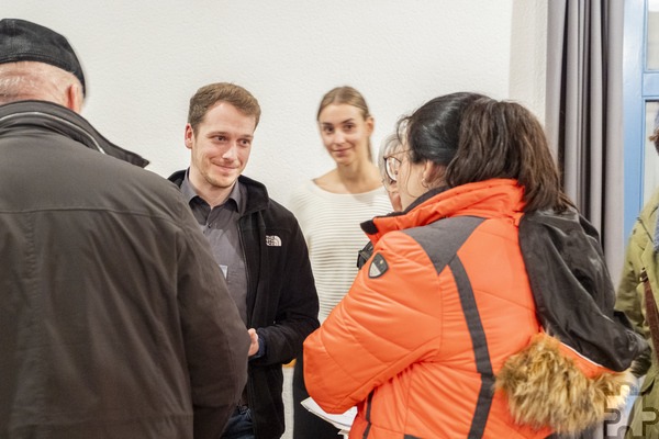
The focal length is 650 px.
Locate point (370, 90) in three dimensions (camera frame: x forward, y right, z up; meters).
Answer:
(2.93, 0.19, 0.58)

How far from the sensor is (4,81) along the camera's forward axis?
1233 mm

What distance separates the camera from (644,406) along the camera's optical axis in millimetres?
1821

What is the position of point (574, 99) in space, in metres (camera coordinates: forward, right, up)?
(2.72, 1.03, 0.51)

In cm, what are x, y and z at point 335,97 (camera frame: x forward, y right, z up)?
(248, 2, 47)

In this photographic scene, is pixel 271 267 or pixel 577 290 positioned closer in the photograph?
pixel 577 290

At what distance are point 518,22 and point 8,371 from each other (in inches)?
99.6

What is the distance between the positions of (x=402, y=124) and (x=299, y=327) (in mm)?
780

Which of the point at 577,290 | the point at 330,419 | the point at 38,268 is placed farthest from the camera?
the point at 330,419

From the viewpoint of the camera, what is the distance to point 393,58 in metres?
2.92

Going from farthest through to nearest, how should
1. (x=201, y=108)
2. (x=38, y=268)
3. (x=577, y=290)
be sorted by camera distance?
(x=201, y=108) > (x=577, y=290) > (x=38, y=268)

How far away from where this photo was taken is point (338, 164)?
100 inches

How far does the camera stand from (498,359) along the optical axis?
128 cm

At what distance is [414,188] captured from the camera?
147 centimetres

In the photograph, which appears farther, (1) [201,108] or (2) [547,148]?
(1) [201,108]

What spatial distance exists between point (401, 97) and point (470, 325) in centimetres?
182

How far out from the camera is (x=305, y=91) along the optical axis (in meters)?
2.95

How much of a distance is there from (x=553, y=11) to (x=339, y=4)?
36.4 inches

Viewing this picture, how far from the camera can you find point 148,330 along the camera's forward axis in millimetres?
1177

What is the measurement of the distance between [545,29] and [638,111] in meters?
0.55

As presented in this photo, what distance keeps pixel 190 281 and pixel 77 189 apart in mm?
265

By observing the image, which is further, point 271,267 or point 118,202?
point 271,267

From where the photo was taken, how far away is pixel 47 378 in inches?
42.7
